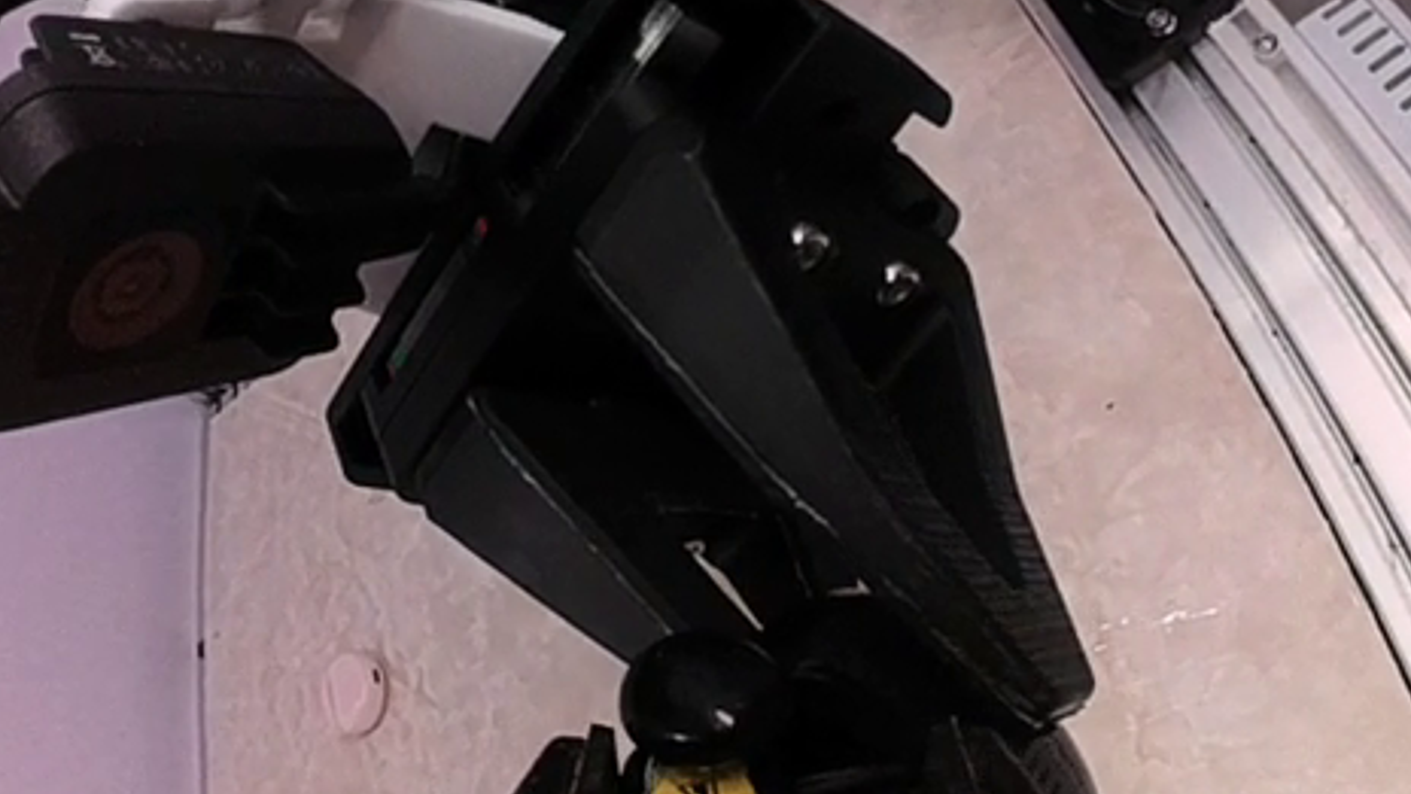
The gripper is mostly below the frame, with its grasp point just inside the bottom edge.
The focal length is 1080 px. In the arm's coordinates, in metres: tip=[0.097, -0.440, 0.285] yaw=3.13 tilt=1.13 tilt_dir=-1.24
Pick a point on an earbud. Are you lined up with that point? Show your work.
Earbud: at (694, 689)
Going straight down, the gripper lands at: (770, 777)
Error right in the picture ≈ -0.003 m
Error up in the picture ≈ 0.008 m
Picture right, in the arm's axes = (cos(yaw), sin(yaw)) = (cos(3.13), sin(3.13)) = (-1.000, 0.012)
Picture up, in the arm's axes = (-sin(yaw), cos(yaw)) = (-0.012, -1.000)
Move = error right × picture right + error up × picture up = -0.003 × (-1.000, 0.012) + 0.008 × (-0.012, -1.000) = (0.003, -0.008) m
New position = tip + move = (0.097, -0.440) + (0.003, -0.008) = (0.100, -0.448) m
Distance to move = √(0.003² + (-0.008)²) = 0.009 m
Lined up (within 0.02 m)? 0.009 < 0.02, so yes
